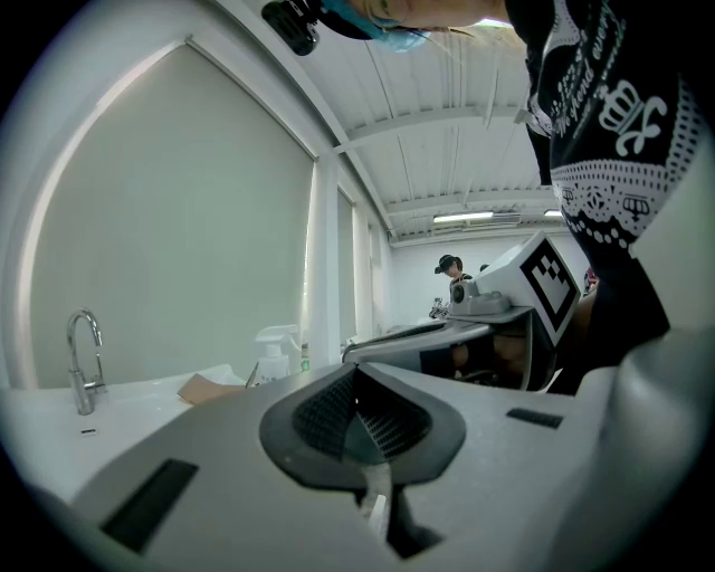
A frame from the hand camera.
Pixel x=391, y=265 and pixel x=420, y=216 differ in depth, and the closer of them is pixel x=420, y=216.
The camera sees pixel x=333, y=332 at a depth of 1.34 m.
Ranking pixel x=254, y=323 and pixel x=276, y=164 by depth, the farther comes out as pixel x=276, y=164.
